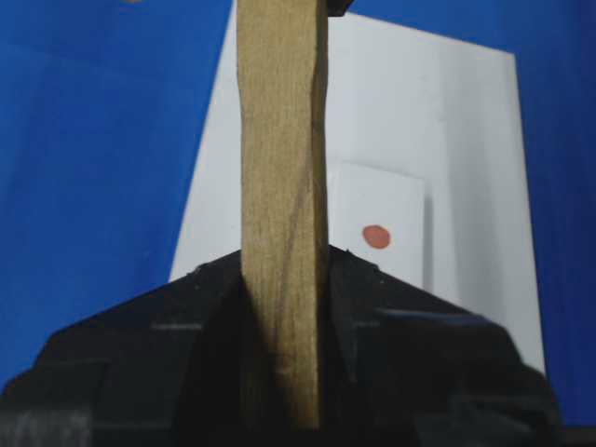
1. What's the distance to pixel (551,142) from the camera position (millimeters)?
417 mm
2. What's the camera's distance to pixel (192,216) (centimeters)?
34.5 cm
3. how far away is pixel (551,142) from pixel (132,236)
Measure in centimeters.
28.7 cm
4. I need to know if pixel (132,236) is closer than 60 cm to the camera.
yes
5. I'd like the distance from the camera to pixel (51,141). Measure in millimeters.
352 mm
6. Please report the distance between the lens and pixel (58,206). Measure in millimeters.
335 mm
